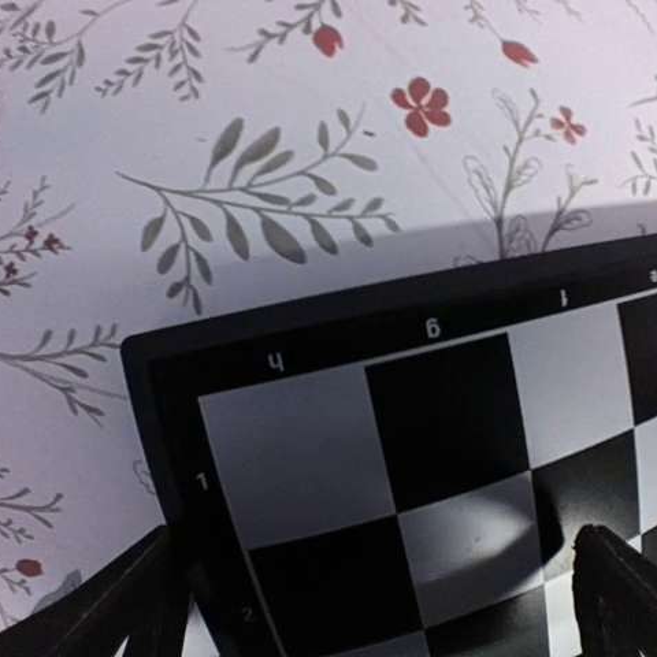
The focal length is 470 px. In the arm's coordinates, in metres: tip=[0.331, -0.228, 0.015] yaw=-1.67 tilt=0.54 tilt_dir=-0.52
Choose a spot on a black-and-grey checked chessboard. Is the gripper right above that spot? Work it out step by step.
Black-and-grey checked chessboard: pixel (414, 492)
Spot straight below the gripper: (382, 557)
Gap right in the picture: about 0.007 m
Gap up in the picture: about 0.016 m
Picture right, in the arm's axes = (cos(yaw), sin(yaw)) = (cos(-1.67), sin(-1.67)) = (-0.099, -0.995)
Picture up, in the arm's axes = (-sin(yaw), cos(yaw)) = (0.995, -0.099)
Move = gap right * picture right + gap up * picture up = 0.007 * (-0.099, -0.995) + 0.016 * (0.995, -0.099) = (0.015, -0.009) m
New position = tip + move = (0.331, -0.228) + (0.015, -0.009) = (0.346, -0.237) m
Distance to move = sqrt(0.015^2 + (-0.009)^2) = 0.017 m
Lined up (within 0.02 m)? 0.017 < 0.02, so yes
